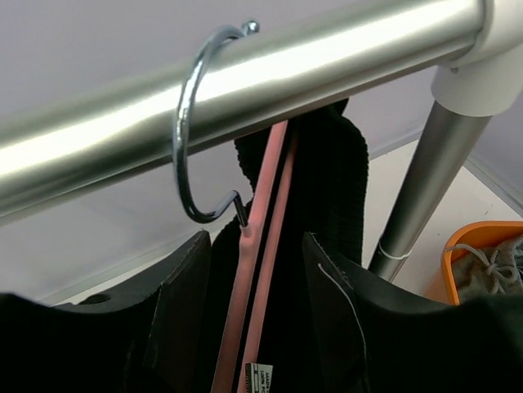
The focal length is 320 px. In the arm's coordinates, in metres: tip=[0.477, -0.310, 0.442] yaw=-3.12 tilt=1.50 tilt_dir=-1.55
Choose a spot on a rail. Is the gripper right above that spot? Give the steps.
Rail: pixel (342, 53)
Spot straight below the gripper: (258, 240)
Error right in the picture ~ 0.026 m
Error up in the picture ~ -0.011 m (measured in the arm's xy plane; from this camera angle, the point appears above the landing spot)
Picture right, in the arm's axes = (cos(yaw), sin(yaw)) = (cos(-3.12), sin(-3.12)) = (-1.000, -0.022)
Picture up, in the arm's axes = (-sin(yaw), cos(yaw)) = (0.022, -1.000)
Move = error right * picture right + error up * picture up = 0.026 * (-1.000, -0.022) + (-0.011) * (0.022, -1.000) = (-0.026, 0.010) m
Goal = tip + move = (0.477, -0.310) + (-0.026, 0.010) = (0.451, -0.300) m
Length of the move = sqrt((-0.026)**2 + 0.010**2) = 0.028 m
Lined up (within 0.02 m)? 0.028 >= 0.02, so no
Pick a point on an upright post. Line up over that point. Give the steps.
Upright post: pixel (417, 188)
Spot straight below the gripper: (258, 240)
Error right in the picture ~ 0.074 m
Error up in the picture ~ 0.018 m
Picture right, in the arm's axes = (cos(yaw), sin(yaw)) = (cos(-3.12), sin(-3.12)) = (-1.000, -0.022)
Picture up, in the arm's axes = (-sin(yaw), cos(yaw)) = (0.022, -1.000)
Move = error right * picture right + error up * picture up = 0.074 * (-1.000, -0.022) + 0.018 * (0.022, -1.000) = (-0.074, -0.020) m
Goal = tip + move = (0.477, -0.310) + (-0.074, -0.020) = (0.403, -0.330) m
Length of the move = sqrt((-0.074)**2 + (-0.020)**2) = 0.077 m
Lined up before moving (within 0.02 m)? 0.077 >= 0.02, so no
